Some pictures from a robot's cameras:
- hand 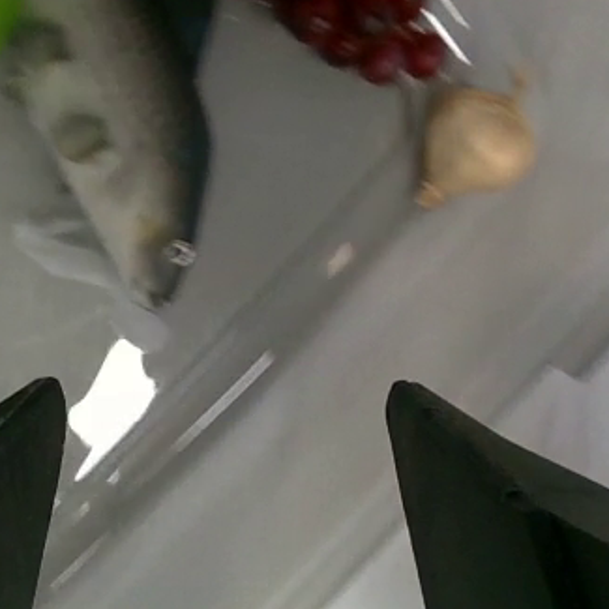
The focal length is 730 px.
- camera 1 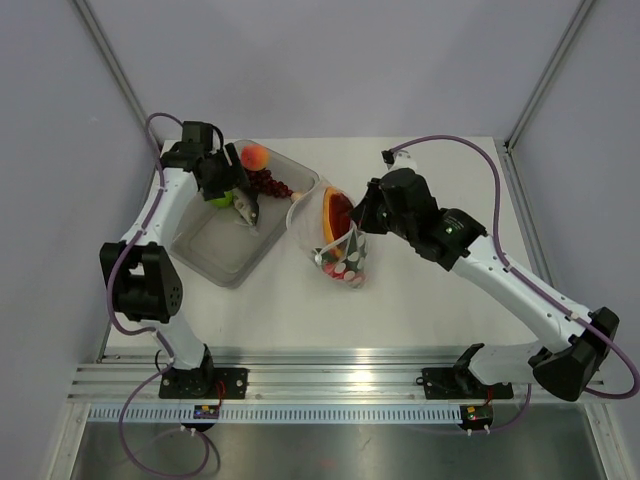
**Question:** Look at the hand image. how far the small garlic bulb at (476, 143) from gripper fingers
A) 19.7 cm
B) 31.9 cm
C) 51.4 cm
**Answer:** A

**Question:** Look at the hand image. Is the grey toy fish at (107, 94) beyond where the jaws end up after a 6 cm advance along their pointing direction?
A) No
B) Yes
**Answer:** B

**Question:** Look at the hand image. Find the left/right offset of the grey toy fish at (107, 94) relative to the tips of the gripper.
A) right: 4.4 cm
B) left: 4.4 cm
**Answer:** B

